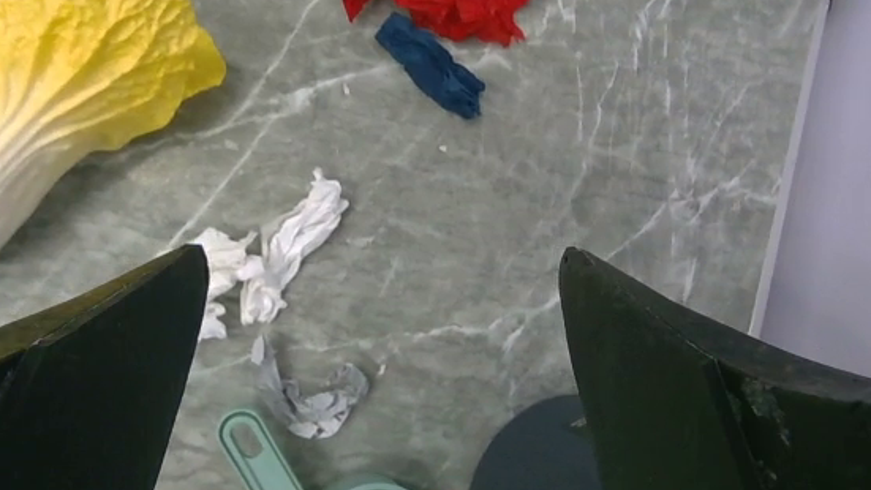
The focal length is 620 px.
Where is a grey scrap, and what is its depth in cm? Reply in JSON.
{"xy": [318, 416], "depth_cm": 37.8}
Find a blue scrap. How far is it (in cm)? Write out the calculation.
Position in the image: (441, 78)
Edges: (386, 22), (480, 113)
Apparent span = sqrt((480 - 386)^2 + (113 - 22)^2) = 131 px
Real span: about 8.8 cm
Distance = focal length * real span / apparent span = 620 * 8.8 / 131 = 41.6 cm
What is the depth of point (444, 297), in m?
0.418
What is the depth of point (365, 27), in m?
0.428
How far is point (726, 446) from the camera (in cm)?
7.3
